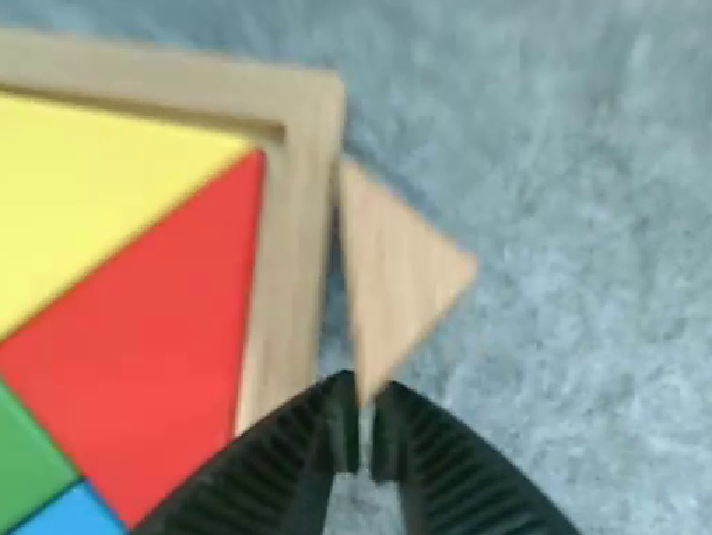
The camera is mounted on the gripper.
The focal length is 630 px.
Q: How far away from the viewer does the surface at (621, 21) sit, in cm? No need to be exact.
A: 12 cm.
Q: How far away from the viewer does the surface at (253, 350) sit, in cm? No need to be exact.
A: 13 cm.
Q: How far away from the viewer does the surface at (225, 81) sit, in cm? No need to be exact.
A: 12 cm.
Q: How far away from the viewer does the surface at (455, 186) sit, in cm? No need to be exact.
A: 13 cm.
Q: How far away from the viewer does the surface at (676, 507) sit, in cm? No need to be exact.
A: 13 cm.
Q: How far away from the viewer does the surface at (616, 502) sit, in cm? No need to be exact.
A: 13 cm.
